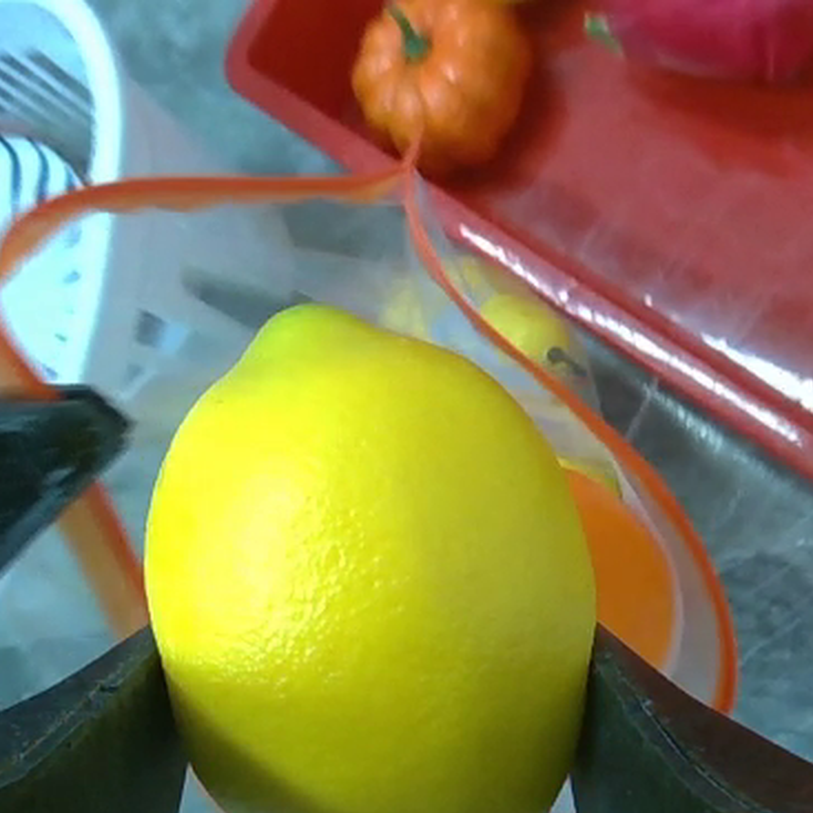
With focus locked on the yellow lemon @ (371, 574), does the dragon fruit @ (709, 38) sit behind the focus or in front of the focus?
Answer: behind the focus
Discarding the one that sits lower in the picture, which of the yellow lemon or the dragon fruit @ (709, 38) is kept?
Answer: the dragon fruit
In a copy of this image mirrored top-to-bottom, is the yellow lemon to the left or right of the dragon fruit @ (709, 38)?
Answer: left
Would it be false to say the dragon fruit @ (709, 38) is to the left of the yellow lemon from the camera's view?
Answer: yes
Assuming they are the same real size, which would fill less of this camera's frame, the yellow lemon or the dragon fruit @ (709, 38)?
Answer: the dragon fruit
